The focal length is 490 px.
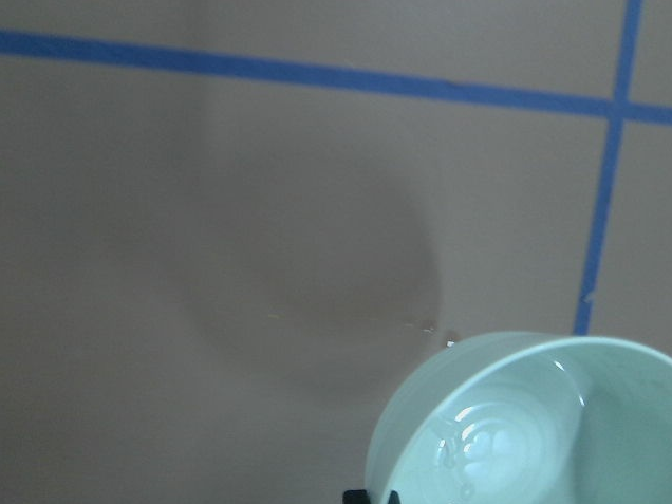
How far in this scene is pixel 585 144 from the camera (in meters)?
0.26

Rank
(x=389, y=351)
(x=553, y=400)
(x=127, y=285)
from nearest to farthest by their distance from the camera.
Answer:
(x=553, y=400) → (x=127, y=285) → (x=389, y=351)

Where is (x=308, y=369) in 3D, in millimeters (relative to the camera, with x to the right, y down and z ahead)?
(-14, 60, 249)

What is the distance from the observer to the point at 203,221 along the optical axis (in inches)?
8.94

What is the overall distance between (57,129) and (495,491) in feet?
0.79

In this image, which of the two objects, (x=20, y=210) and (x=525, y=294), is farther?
(x=525, y=294)

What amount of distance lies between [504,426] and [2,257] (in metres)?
0.23

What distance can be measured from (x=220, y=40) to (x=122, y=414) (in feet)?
0.59

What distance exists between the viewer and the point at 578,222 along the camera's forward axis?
266 millimetres

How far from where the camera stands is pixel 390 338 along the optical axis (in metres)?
0.26

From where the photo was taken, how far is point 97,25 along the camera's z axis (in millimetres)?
206

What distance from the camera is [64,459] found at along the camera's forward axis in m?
0.23

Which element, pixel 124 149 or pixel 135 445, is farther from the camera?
pixel 135 445

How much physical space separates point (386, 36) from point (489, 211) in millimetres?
101

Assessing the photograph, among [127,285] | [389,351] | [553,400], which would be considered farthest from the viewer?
[389,351]

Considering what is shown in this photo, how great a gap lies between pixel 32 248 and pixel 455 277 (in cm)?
20.1

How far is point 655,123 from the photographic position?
0.872 feet

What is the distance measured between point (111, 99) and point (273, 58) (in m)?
0.07

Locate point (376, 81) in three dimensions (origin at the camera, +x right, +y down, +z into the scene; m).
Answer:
(0.019, -0.080, 0.232)

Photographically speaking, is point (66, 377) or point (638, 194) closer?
point (66, 377)

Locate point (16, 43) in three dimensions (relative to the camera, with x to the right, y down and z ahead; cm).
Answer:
(-13.1, -8.6, 20.1)

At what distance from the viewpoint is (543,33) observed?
0.802ft

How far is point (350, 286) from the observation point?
0.808 ft
